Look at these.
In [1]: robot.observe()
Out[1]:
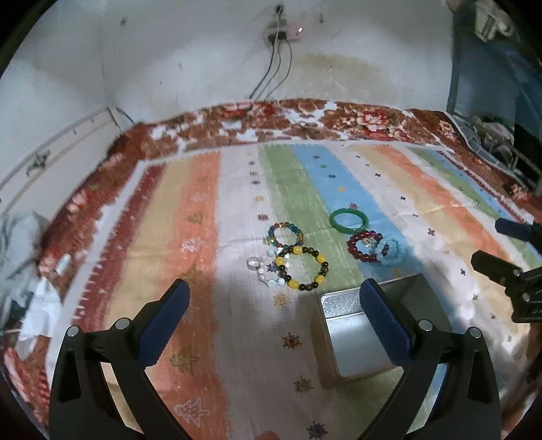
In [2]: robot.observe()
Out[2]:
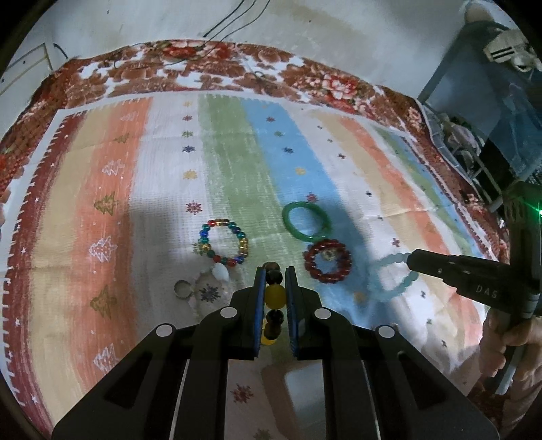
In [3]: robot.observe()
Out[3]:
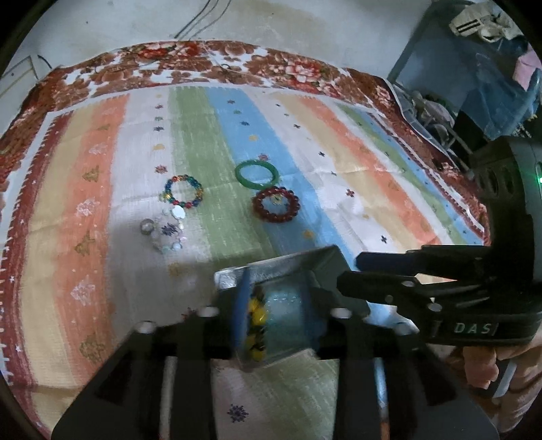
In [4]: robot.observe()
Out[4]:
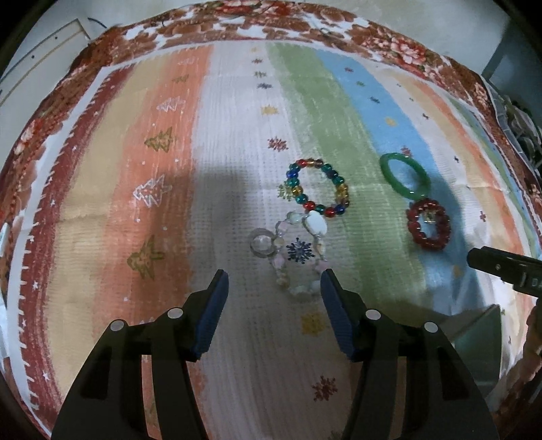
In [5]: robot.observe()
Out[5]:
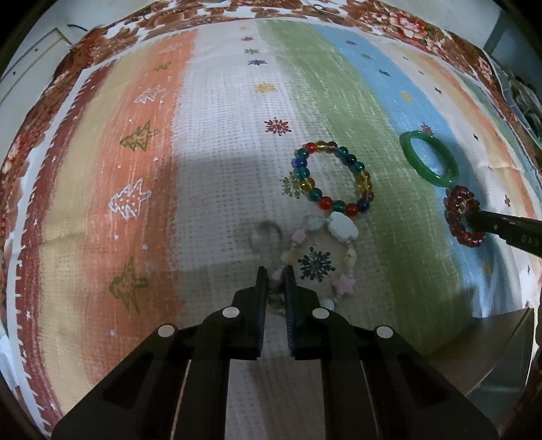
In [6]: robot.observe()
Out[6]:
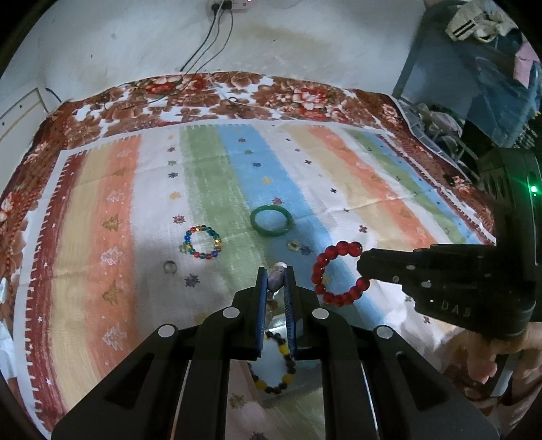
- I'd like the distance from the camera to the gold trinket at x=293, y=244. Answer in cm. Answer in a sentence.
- In camera coordinates, the gold trinket at x=293, y=244 has a depth of 35.6 cm.
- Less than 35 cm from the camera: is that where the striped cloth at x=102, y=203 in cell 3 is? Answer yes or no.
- yes
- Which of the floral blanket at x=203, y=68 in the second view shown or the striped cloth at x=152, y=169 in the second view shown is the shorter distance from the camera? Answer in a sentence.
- In the depth comparison of the floral blanket at x=203, y=68 in the second view shown and the striped cloth at x=152, y=169 in the second view shown, the closer one is the striped cloth.
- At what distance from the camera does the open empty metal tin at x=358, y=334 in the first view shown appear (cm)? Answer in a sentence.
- In camera coordinates, the open empty metal tin at x=358, y=334 in the first view shown has a depth of 22.1 cm.
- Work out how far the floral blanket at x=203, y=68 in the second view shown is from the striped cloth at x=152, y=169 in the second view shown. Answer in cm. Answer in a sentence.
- Measured point to point, the floral blanket at x=203, y=68 in the second view shown and the striped cloth at x=152, y=169 in the second view shown are 50.3 cm apart.
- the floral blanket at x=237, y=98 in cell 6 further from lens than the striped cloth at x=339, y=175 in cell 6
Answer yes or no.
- yes
